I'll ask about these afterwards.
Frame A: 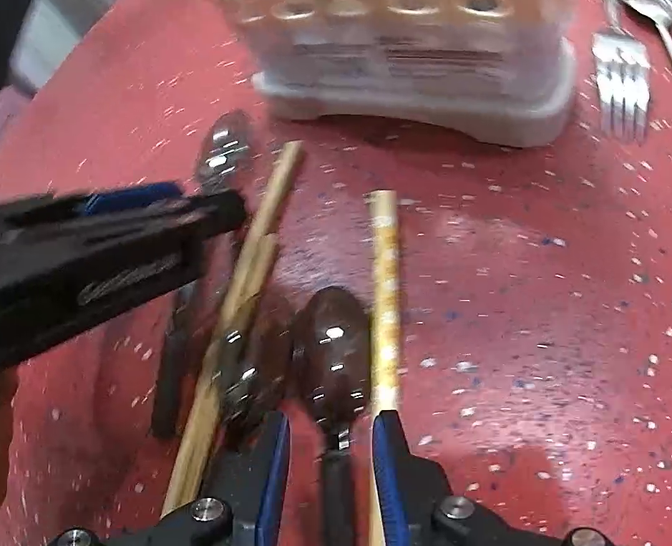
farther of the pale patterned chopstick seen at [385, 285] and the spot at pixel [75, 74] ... The spot at pixel [75, 74].
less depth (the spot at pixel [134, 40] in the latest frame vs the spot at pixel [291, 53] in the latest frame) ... The spot at pixel [291, 53] in the latest frame.
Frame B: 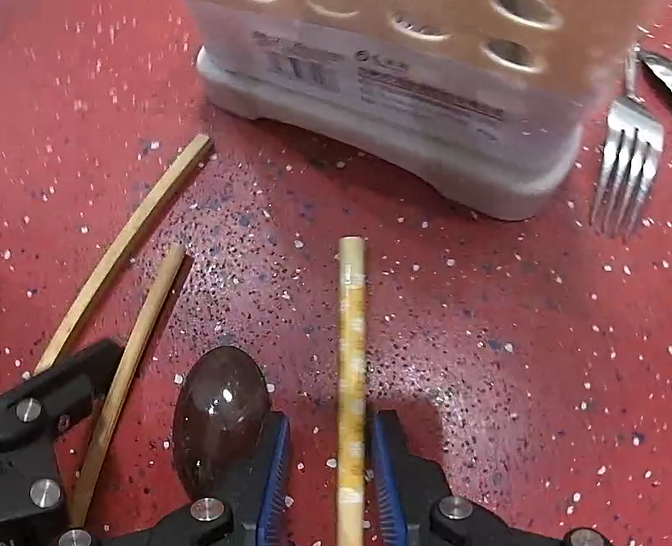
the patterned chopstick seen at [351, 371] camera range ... 12.8 centimeters.
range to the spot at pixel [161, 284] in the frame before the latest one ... 12.0 centimeters.
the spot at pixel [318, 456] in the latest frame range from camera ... 12.3 centimeters.
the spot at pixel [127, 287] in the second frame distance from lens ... 14.9 centimeters.
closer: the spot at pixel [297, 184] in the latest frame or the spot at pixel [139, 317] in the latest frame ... The spot at pixel [139, 317] in the latest frame.
